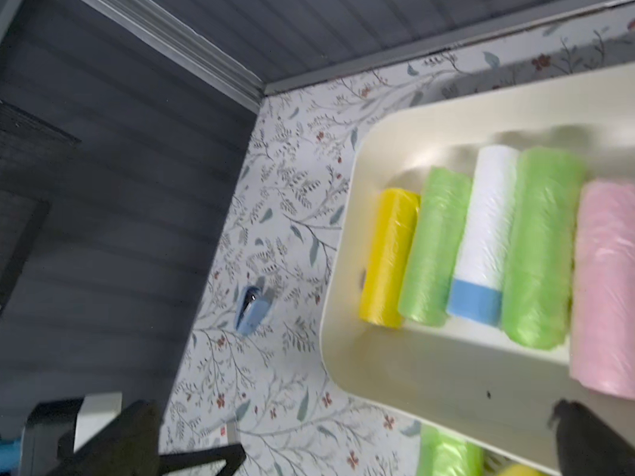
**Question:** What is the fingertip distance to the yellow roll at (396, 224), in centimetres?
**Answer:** 31.2

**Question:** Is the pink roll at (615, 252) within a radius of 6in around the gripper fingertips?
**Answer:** No

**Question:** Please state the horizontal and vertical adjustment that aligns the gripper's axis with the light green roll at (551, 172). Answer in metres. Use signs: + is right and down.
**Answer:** (0.146, 0.035)

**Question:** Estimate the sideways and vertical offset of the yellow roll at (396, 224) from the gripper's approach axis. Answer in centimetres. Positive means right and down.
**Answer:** (3.3, 11.6)

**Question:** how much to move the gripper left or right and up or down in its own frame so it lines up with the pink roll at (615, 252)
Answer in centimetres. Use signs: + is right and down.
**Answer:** (17.2, 6.6)

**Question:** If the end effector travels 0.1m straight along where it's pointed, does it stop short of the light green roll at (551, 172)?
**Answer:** Yes

